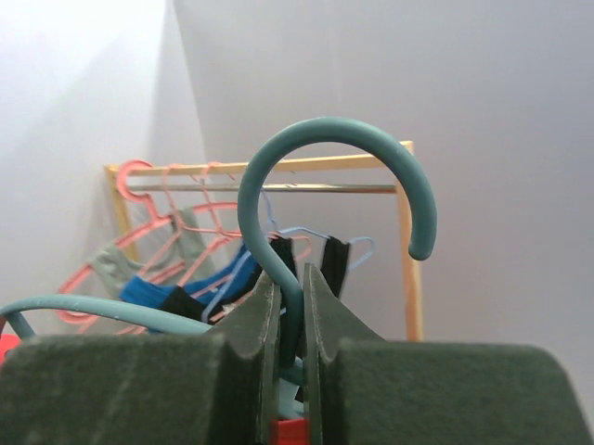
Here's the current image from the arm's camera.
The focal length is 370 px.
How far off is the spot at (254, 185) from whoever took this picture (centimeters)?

11.1 cm

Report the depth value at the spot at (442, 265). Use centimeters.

67.2 cm

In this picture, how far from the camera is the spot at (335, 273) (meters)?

0.581 m

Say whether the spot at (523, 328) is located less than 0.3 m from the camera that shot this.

no

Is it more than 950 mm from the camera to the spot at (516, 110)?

no

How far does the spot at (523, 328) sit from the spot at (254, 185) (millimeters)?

678 mm

